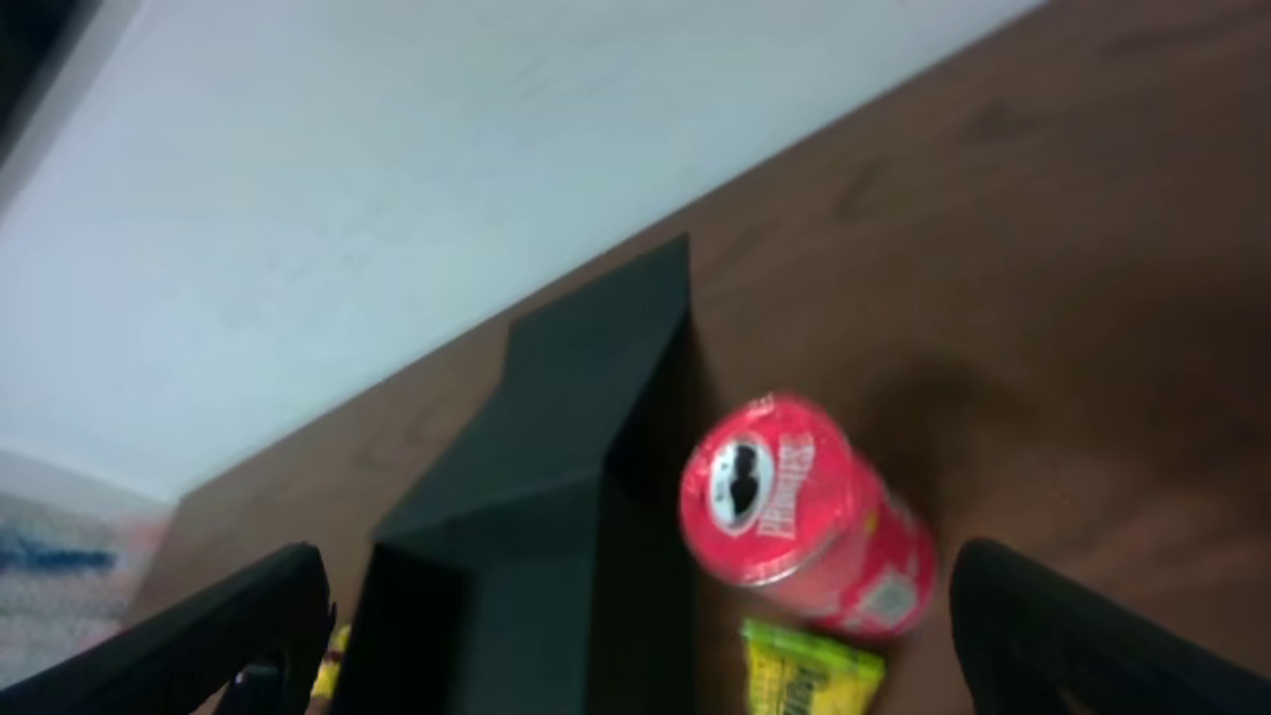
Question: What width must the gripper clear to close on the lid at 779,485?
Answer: 6.9 centimetres

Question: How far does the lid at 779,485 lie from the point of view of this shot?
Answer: 22.9 centimetres

